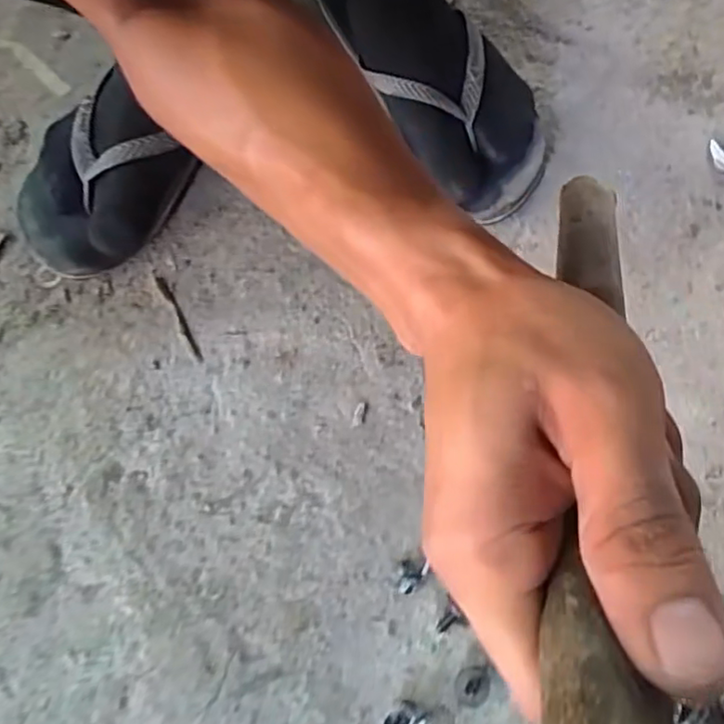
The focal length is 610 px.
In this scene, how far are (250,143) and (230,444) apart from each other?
22.3cm

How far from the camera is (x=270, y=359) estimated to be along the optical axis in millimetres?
429

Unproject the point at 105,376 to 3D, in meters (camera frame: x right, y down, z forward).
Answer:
(-0.165, 0.007, 0.441)

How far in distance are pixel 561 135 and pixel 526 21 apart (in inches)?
4.72

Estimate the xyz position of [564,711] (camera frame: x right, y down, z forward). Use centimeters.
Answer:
(3.9, 6.4, 11.3)

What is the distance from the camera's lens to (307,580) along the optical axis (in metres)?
0.39

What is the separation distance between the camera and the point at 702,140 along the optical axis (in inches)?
16.98

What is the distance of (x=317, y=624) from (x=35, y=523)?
0.18 metres

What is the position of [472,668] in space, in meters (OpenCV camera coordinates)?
(0.066, 0.170, 0.349)

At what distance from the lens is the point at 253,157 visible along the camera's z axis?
24.8cm

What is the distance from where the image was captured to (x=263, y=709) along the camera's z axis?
36.7cm

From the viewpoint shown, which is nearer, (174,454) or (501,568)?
(501,568)

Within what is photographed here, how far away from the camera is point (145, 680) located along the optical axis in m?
0.38

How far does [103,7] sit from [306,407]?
24.4 centimetres

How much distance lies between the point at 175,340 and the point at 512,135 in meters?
0.28

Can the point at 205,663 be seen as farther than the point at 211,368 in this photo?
No

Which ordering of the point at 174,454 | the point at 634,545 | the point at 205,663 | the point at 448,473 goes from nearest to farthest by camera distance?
the point at 634,545 → the point at 448,473 → the point at 205,663 → the point at 174,454

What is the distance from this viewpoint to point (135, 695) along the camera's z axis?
379 millimetres

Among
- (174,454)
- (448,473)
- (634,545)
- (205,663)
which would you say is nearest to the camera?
(634,545)

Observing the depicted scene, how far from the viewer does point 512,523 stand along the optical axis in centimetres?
13.3

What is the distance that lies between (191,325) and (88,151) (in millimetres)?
137

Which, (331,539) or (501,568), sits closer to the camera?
(501,568)

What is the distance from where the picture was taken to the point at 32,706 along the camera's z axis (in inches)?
15.32
